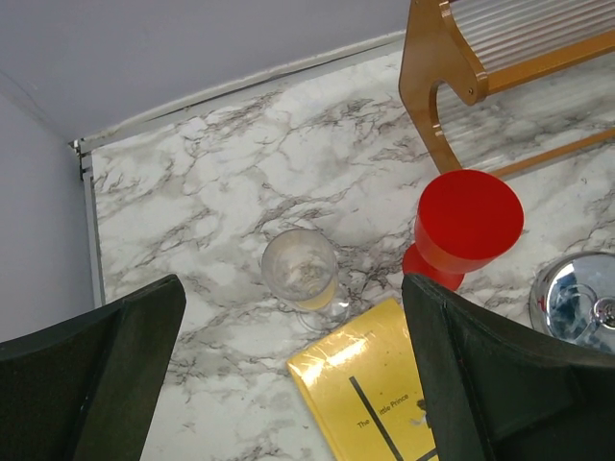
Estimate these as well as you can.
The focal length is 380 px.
Prompt: Give your best guess for how wide the red plastic wine goblet is. Use centimetres. Number only.
Response: 9.4

Prompt: What's the depth of the yellow book in this frame in centimetres? Number only.
Response: 41.5

Prompt: At what distance from the camera does the red plastic wine goblet appear in centimetres? Number only.
Response: 31.0

Prompt: What distance is there between the yellow book at (376, 385) and the red plastic wine goblet at (468, 226) in centimetres? Number only.
Response: 21.1

